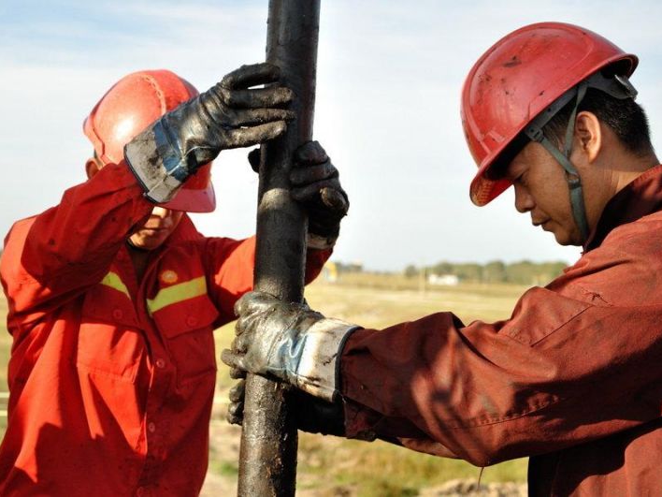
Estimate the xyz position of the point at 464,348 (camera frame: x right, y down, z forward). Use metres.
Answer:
(0.34, 0.26, 2.17)

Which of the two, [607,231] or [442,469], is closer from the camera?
[607,231]

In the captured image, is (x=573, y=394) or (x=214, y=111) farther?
(x=214, y=111)

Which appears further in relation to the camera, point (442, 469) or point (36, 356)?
point (442, 469)

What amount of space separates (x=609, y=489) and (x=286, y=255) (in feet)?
3.49

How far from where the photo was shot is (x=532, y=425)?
2.12 meters

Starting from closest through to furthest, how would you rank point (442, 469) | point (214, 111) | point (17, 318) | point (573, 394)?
1. point (573, 394)
2. point (214, 111)
3. point (17, 318)
4. point (442, 469)

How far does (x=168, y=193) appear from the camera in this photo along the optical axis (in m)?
2.61

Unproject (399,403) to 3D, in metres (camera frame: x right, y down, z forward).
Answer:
(0.18, 0.40, 2.20)

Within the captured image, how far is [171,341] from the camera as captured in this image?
3216mm

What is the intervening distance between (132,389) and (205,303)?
1.63 feet

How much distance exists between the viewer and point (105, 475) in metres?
2.96

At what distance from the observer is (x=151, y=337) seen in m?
3.15

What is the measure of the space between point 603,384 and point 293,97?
1148 mm

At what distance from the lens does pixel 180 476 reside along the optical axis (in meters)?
3.18

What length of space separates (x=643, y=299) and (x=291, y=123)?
108 centimetres

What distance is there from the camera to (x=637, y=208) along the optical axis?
236 centimetres

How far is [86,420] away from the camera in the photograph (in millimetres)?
2992

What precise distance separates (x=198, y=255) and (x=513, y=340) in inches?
67.3

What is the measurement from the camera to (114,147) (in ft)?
10.6

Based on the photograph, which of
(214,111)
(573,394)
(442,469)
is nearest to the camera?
(573,394)

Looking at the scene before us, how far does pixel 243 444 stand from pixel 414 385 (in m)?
0.57

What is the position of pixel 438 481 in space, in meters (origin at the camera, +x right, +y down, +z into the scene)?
(1.03, 2.22, 8.08)
